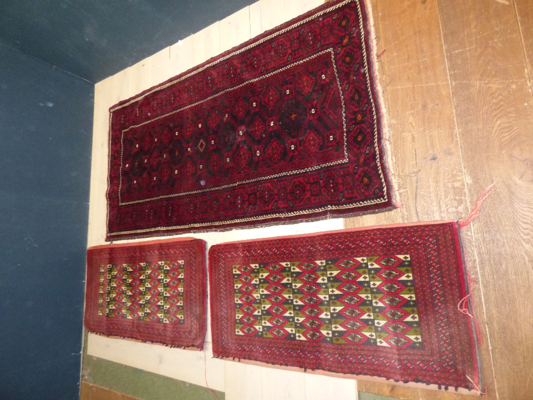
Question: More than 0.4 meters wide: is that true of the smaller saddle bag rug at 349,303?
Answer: yes

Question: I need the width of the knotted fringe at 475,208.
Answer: 0.04 meters

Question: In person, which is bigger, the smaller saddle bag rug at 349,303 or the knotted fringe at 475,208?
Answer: the smaller saddle bag rug

